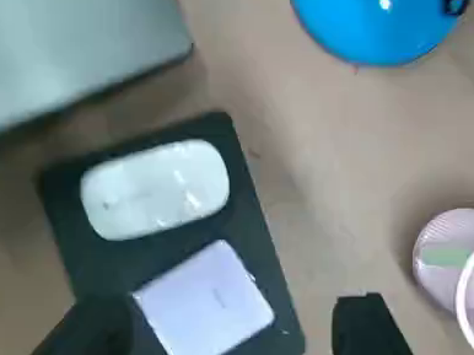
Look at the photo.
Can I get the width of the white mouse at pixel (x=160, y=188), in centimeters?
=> Maybe 6.0 cm.
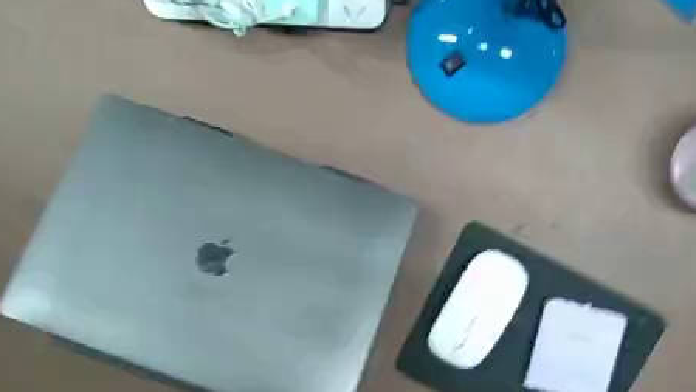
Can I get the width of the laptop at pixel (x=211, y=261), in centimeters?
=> Maybe 21.3 cm.
